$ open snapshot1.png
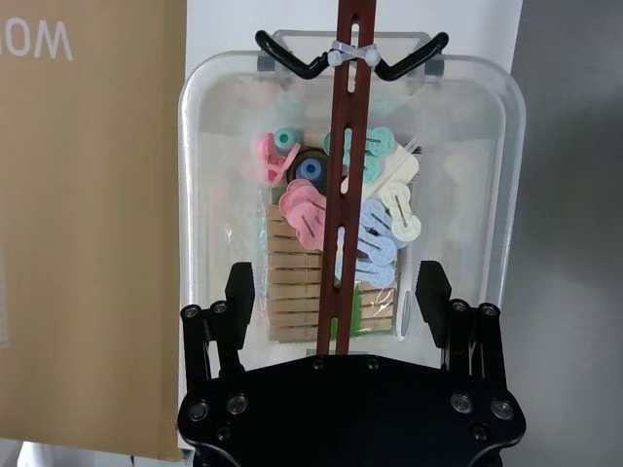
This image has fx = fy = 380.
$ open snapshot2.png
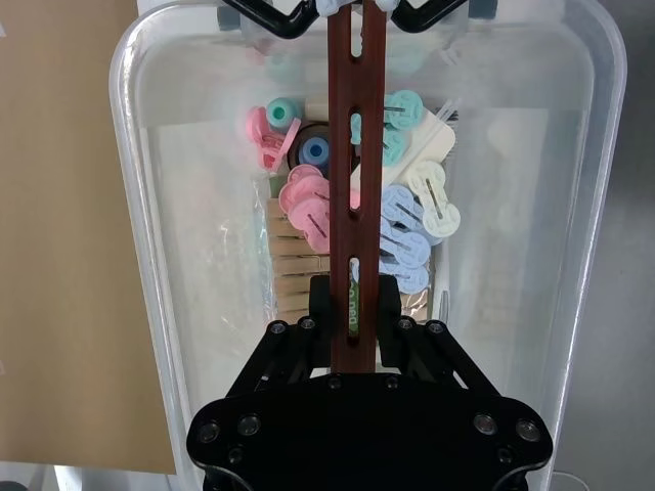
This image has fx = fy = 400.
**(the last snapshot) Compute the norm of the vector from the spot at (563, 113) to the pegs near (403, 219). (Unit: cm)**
14.0 centimetres

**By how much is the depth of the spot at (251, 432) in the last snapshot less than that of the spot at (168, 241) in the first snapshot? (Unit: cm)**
33.1 centimetres

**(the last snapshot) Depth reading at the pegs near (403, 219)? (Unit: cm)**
29.4 centimetres

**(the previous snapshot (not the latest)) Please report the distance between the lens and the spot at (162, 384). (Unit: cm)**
47.0 centimetres

